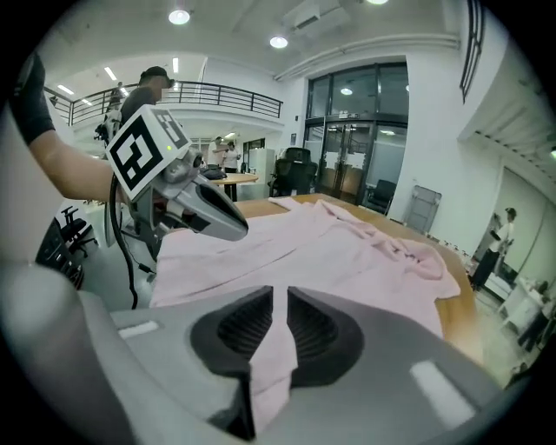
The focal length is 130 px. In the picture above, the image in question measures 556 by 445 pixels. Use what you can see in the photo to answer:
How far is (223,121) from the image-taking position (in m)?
3.719

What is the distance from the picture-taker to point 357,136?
310.4 centimetres

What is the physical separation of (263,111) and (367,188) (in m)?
4.764

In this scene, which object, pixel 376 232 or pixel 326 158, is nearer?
pixel 376 232

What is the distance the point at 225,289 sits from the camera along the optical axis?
0.213 m

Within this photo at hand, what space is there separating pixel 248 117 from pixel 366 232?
5.471 meters

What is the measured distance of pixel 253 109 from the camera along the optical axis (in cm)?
403.6

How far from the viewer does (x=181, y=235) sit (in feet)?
1.093

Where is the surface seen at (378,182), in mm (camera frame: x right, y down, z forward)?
(2647, -1054, 2929)

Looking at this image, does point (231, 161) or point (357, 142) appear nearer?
point (357, 142)

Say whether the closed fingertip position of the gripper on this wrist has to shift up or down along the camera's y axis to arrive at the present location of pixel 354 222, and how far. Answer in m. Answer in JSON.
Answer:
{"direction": "up", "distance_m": 0.051}

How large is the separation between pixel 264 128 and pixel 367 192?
4.552 m

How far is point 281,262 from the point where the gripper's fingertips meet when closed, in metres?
0.186

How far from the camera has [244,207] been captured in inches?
23.34

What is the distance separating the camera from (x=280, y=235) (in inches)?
15.12

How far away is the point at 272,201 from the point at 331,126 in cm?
459.8

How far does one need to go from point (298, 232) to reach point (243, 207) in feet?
1.018

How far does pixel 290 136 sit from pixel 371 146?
10.010 ft

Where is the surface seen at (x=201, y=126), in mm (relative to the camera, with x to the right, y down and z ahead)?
(-2972, -3710, 3957)

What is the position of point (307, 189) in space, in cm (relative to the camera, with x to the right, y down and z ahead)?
(37.8, -43.8, 171.5)

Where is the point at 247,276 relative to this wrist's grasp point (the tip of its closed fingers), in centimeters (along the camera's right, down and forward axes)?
(-5.6, 5.4, 13.8)

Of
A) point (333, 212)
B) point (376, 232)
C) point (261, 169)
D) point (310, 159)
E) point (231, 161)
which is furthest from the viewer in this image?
point (261, 169)

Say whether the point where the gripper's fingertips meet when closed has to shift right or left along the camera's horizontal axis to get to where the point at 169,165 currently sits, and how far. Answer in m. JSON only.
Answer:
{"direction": "left", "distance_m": 0.114}

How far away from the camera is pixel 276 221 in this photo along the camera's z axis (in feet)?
1.520

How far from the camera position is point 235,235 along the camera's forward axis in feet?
0.564

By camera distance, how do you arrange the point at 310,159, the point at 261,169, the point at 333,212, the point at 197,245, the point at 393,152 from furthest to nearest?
the point at 261,169, the point at 393,152, the point at 310,159, the point at 333,212, the point at 197,245
